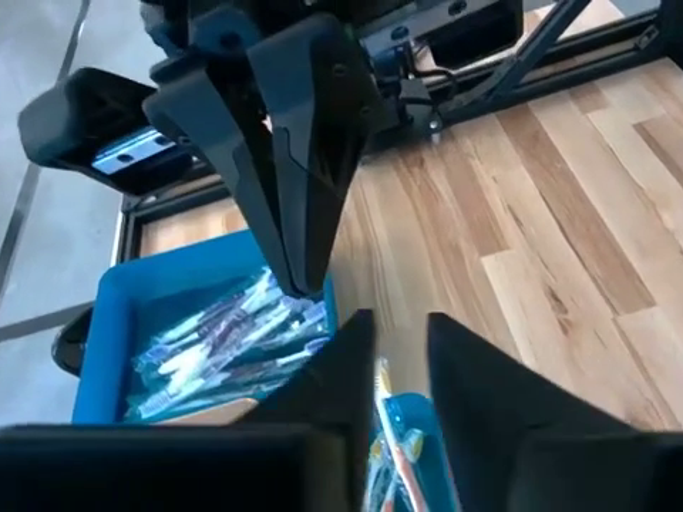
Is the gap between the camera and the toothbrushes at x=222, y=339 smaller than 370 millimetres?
No.

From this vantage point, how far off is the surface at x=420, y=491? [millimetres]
Approximately 342 millimetres.

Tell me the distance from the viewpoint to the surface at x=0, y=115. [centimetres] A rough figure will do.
Approximately 283 centimetres.

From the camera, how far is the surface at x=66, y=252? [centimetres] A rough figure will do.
Approximately 199 centimetres.

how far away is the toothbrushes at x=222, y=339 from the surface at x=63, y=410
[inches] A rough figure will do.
Approximately 55 inches.

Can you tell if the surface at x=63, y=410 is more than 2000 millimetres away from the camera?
No.

